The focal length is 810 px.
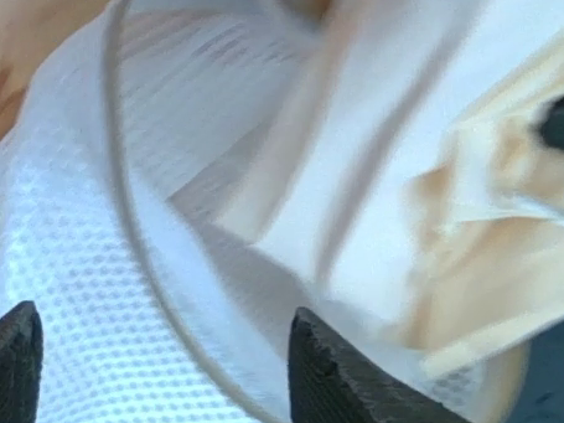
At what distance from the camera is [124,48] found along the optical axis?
251mm

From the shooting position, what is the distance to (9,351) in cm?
11.4

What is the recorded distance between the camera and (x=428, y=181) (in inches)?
8.50

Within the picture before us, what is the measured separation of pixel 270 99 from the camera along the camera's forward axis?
0.273m

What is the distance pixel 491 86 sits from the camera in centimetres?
20.5

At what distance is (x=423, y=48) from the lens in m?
0.197

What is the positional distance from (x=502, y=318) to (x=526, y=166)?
1.64 inches

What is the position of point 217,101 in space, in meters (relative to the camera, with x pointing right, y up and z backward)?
(-0.022, 0.036, -0.264)

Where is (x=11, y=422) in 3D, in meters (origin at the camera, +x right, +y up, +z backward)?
(-0.039, -0.031, -0.112)

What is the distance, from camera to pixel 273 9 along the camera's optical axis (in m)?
0.279

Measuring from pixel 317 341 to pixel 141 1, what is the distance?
0.167 m

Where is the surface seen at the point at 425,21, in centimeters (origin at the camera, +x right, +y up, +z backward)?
(3.2, 4.4, -19.4)

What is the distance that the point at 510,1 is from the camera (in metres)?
0.191

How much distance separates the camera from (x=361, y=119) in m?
0.206
